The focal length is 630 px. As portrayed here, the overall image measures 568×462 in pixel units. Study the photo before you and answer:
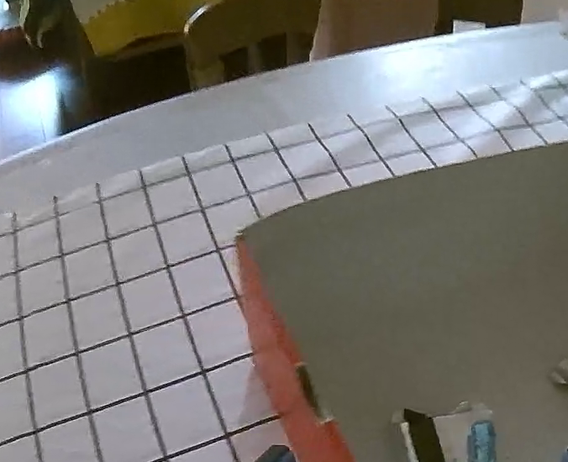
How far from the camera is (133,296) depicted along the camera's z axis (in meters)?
0.422

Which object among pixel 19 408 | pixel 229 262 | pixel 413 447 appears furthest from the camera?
pixel 229 262

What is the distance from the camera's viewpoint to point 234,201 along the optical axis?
48.1cm

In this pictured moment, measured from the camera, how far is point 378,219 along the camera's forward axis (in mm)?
338

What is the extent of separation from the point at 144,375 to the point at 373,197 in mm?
176

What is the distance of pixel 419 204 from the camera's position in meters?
0.341

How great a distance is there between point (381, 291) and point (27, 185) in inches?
13.00

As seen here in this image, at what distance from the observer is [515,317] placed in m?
0.377

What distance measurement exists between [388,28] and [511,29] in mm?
165

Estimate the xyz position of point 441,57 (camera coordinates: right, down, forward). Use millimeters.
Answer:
(157, -184, 629)

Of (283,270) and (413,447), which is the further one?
(283,270)

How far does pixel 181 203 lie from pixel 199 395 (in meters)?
0.170

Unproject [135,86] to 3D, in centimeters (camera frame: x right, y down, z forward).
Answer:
(-50.4, -48.0, 202.1)

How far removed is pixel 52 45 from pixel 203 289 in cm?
175.1

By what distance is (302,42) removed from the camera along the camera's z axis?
820 millimetres

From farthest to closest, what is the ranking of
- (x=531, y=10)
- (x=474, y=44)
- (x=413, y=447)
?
(x=531, y=10)
(x=474, y=44)
(x=413, y=447)

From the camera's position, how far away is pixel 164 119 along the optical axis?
568 mm

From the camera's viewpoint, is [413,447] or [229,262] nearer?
[413,447]

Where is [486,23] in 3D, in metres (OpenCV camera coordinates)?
(0.254, -0.281, 0.770)

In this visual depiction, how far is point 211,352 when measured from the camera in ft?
1.263

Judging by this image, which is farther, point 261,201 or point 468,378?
point 261,201

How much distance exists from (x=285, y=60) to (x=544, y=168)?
520mm

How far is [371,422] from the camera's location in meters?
0.334
